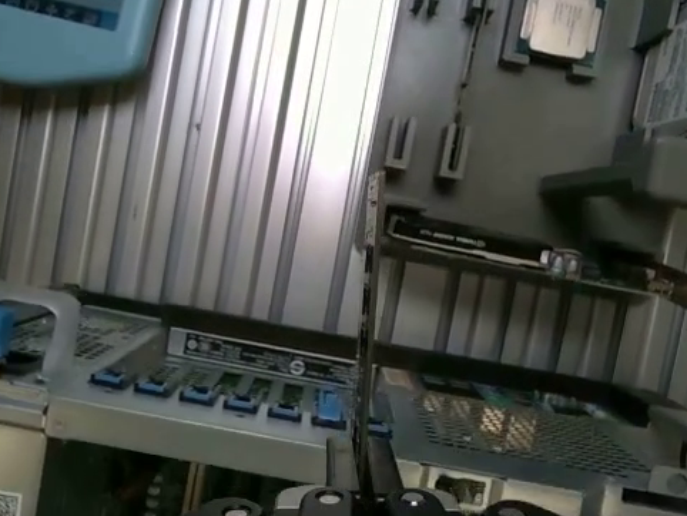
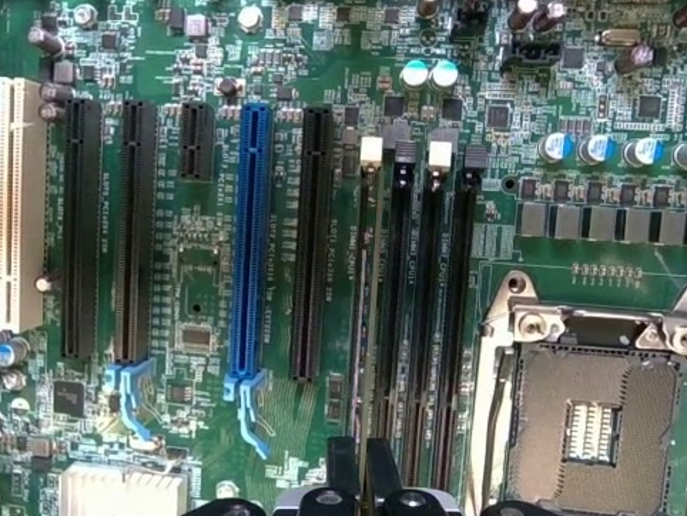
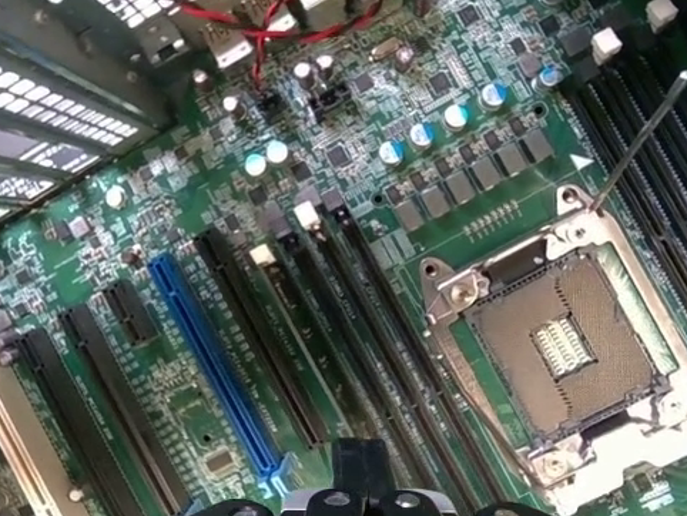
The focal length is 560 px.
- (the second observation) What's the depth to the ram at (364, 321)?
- 0.191 meters
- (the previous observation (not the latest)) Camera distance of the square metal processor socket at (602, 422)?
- 0.189 meters
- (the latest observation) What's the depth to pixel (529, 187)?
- 0.208 meters
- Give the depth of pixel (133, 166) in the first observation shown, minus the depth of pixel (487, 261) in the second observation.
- 0.203 meters
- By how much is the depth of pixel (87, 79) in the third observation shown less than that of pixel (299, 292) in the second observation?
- 0.037 meters
